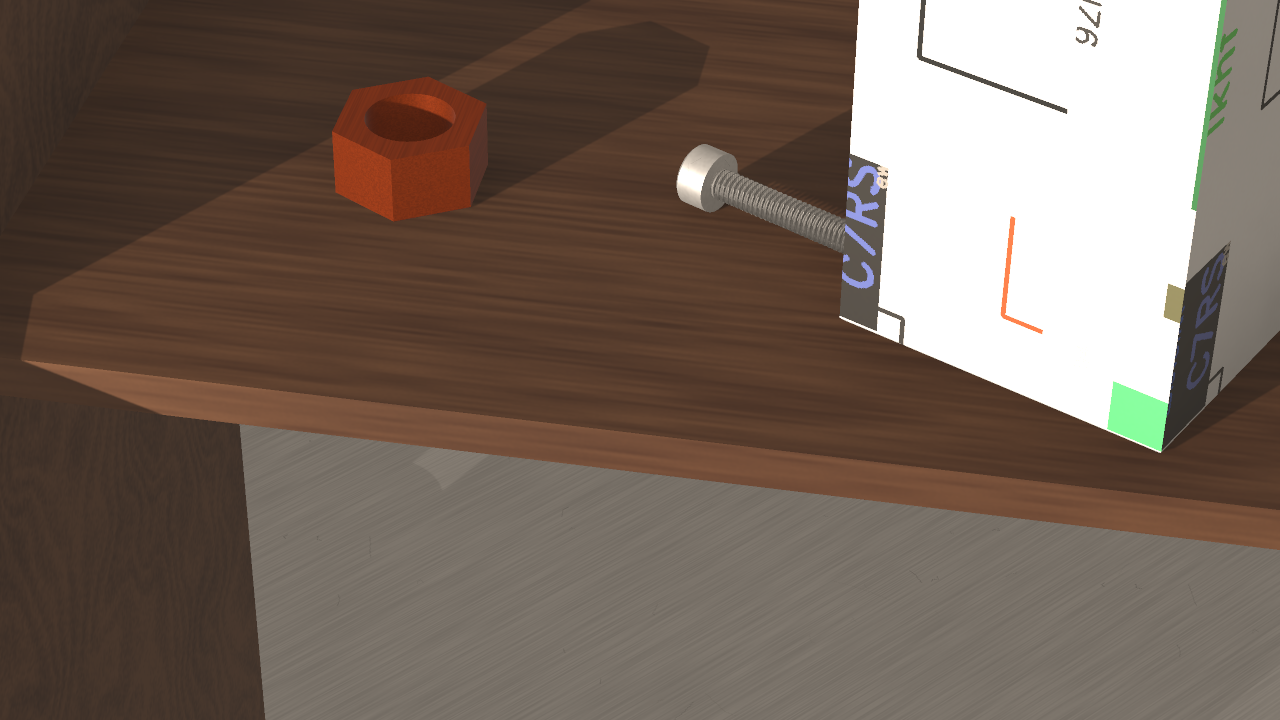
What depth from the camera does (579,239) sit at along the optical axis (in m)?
0.54

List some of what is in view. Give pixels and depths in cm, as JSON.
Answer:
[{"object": "bolt", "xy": [723, 184], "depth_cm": 54.3}]

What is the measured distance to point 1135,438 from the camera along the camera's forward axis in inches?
19.42

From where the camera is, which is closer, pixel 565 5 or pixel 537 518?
pixel 565 5

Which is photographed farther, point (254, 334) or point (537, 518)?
point (537, 518)

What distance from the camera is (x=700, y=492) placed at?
918 mm

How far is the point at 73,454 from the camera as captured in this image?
1.954ft

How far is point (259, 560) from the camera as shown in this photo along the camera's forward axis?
89.0 centimetres

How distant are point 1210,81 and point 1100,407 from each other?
0.07 meters

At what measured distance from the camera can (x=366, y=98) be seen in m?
0.55

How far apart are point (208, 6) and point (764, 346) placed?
0.523ft

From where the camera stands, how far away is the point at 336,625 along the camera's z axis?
0.87 m

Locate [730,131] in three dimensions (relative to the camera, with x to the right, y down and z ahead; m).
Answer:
(0.017, -0.044, 0.572)

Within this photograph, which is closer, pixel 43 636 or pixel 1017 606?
pixel 43 636

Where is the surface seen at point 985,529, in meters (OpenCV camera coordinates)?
(0.105, 0.051, 0.905)

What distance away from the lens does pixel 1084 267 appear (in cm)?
48.2

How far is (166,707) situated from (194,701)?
2.3cm

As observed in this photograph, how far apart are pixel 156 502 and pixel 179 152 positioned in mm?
117
